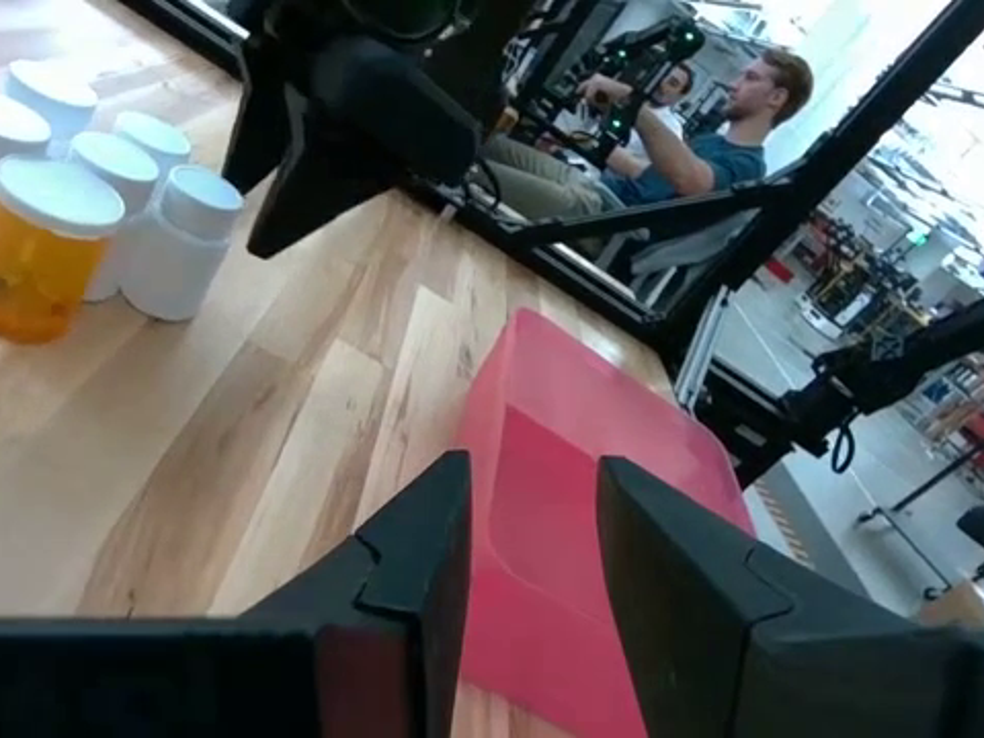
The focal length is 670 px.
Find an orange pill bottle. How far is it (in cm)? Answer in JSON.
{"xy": [56, 212], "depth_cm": 25.0}
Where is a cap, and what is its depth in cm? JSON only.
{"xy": [201, 203], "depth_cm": 31.4}
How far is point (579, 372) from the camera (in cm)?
48.4
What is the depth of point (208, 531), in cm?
26.9
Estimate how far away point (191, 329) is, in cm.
35.5
